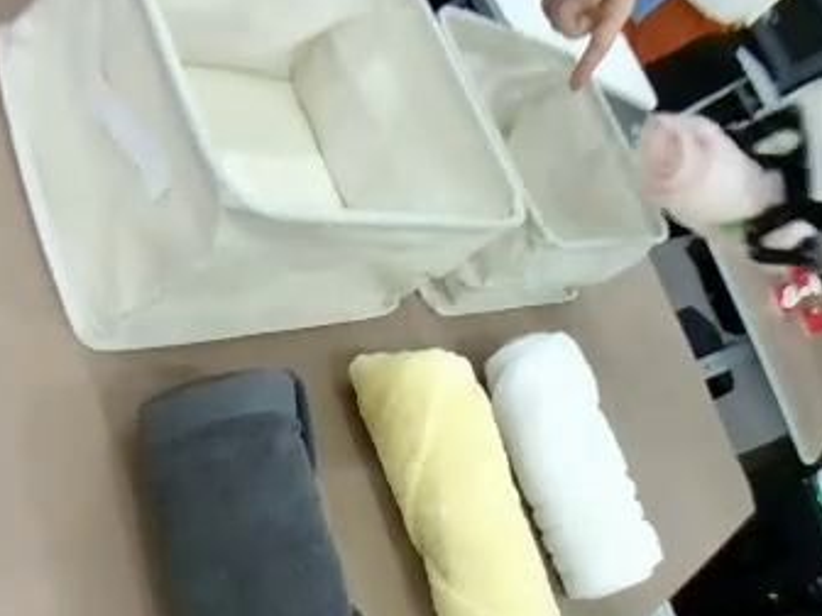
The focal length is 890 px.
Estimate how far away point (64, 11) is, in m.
0.417
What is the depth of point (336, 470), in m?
0.547
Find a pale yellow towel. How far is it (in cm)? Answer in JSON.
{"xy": [426, 409], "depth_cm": 54.5}
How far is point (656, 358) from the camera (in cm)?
104.4
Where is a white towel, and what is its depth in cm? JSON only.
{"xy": [561, 446], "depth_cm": 66.2}
